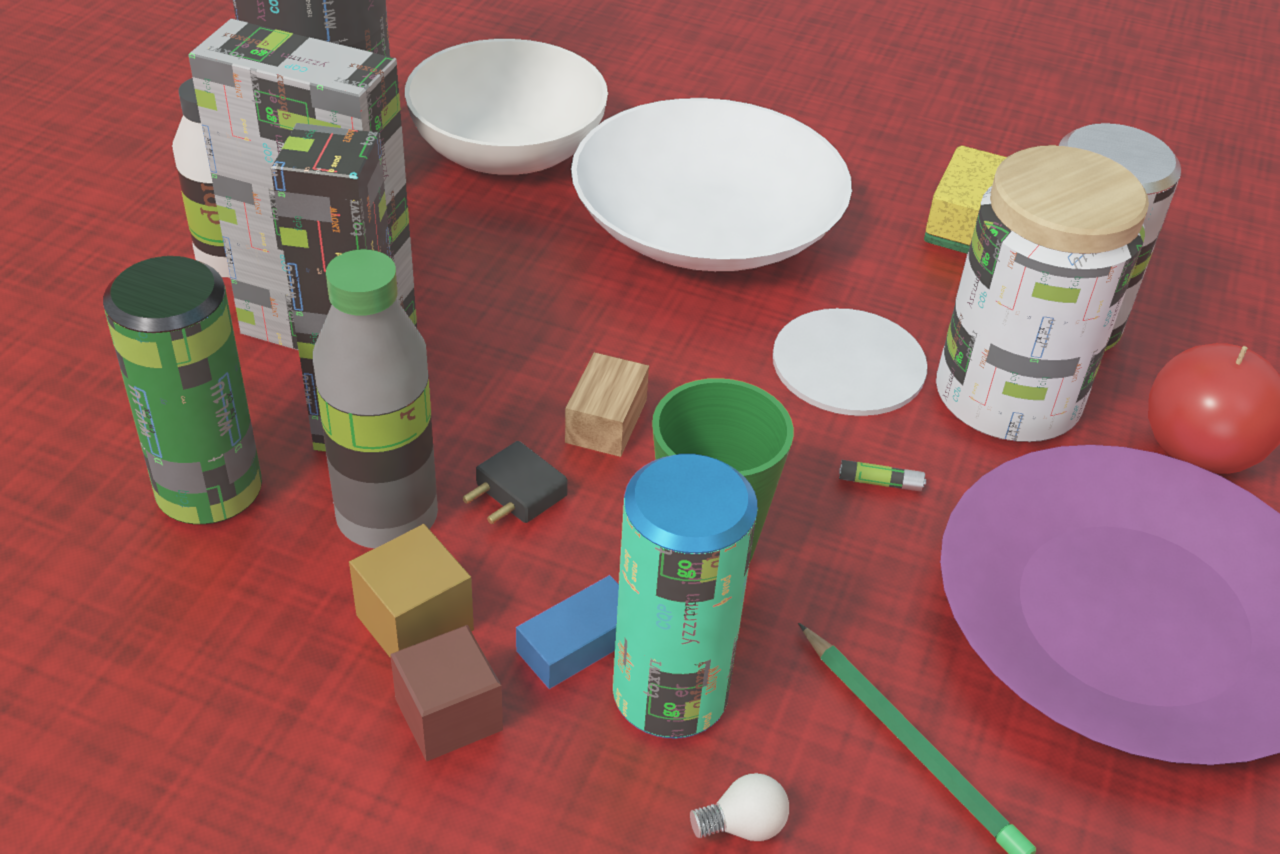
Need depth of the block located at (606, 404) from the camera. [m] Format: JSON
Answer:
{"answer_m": 0.767}
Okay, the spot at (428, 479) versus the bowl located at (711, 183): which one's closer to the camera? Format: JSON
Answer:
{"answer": "spot at (428, 479)"}
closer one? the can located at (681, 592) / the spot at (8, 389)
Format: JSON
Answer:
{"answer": "can located at (681, 592)"}
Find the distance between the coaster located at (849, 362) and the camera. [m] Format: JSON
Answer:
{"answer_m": 0.833}
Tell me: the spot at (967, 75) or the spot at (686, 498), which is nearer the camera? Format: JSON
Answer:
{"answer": "spot at (686, 498)"}
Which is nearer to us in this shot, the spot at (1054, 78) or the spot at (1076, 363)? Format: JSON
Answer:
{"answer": "spot at (1076, 363)"}
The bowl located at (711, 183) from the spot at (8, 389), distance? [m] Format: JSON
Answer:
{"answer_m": 0.447}
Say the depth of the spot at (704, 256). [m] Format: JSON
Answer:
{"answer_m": 0.842}
